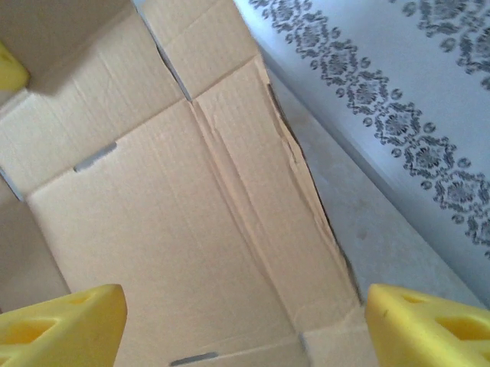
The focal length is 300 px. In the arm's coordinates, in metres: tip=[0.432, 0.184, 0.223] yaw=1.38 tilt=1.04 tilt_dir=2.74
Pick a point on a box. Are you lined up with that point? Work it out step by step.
Box: pixel (172, 196)
Spot straight below the gripper: (168, 345)
Error right in the image ≈ -0.022 m
Error up in the image ≈ 0.068 m
Image right, in the arm's axes = (cos(yaw), sin(yaw)) = (cos(1.38), sin(1.38)) = (0.190, 0.982)
Image up, in the arm's axes = (-sin(yaw), cos(yaw)) = (-0.982, 0.190)
Move = error right × image right + error up × image up = -0.022 × (0.190, 0.982) + 0.068 × (-0.982, 0.190) = (-0.071, -0.009) m
New position = tip + move = (0.432, 0.184) + (-0.071, -0.009) = (0.361, 0.175) m
Distance to move = √((-0.071)² + (-0.009)²) = 0.072 m
Lined up (within 0.02 m)? 0.072 ≥ 0.02, so no
